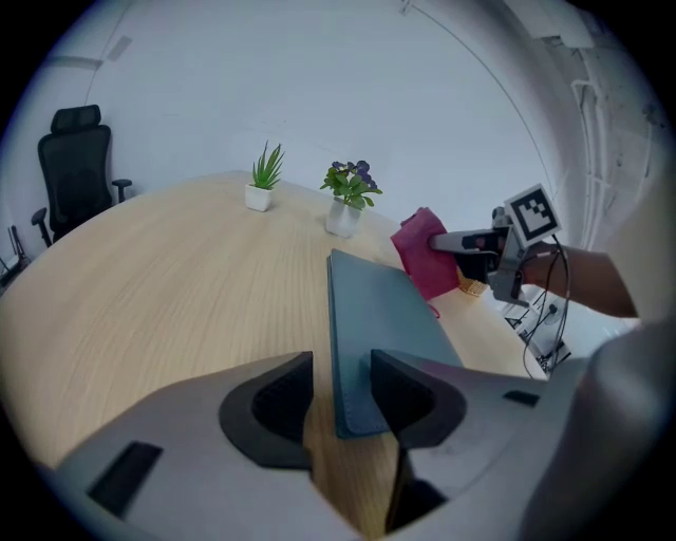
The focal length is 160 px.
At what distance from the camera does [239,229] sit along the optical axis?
0.221 meters

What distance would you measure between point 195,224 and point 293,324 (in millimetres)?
218

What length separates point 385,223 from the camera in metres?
0.704

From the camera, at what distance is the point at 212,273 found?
140mm

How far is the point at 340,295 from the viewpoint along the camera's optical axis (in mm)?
168

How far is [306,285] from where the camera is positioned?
18.1 centimetres

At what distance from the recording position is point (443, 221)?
1002 mm

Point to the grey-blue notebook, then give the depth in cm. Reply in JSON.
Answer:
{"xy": [381, 316], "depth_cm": 16.5}

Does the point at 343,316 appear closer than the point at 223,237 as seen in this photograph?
Yes

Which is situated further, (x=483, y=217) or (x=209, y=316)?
(x=483, y=217)

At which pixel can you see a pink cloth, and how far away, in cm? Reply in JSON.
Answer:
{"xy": [423, 254], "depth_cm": 25.6}

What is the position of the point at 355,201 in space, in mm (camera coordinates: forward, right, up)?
(287, 32, 129)

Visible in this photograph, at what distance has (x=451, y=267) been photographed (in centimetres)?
24.0

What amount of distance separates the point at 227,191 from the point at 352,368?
47.1cm

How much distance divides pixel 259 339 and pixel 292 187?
70.1 centimetres

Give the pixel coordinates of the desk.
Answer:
(158, 280)

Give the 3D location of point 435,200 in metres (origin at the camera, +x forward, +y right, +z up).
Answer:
(0.914, 0.646, 0.460)

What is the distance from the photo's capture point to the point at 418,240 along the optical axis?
253mm

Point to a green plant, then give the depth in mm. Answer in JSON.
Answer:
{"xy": [262, 179], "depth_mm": 270}

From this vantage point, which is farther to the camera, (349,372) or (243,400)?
(349,372)

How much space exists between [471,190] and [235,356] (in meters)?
1.452
